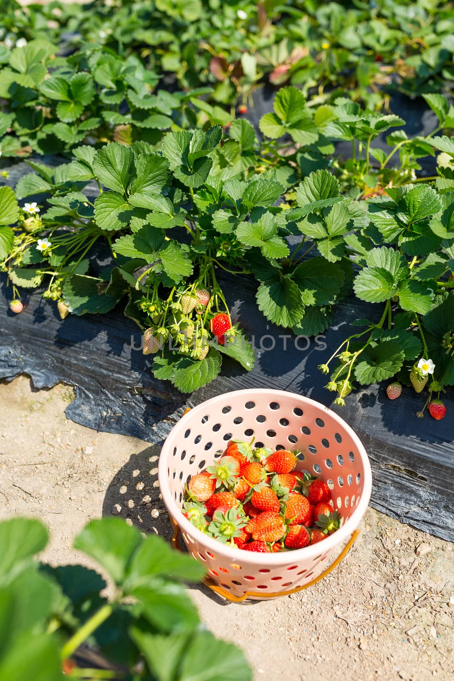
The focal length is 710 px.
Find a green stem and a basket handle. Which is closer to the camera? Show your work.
Green stem: at (87, 630), depth ≈ 55.4 cm
Basket handle: at (261, 593), depth ≈ 81.3 cm
Depths: 55.4 < 81.3
Closer to the camera: green stem
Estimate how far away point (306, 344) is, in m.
0.980
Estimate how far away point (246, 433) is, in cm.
97.4
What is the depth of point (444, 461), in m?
0.911
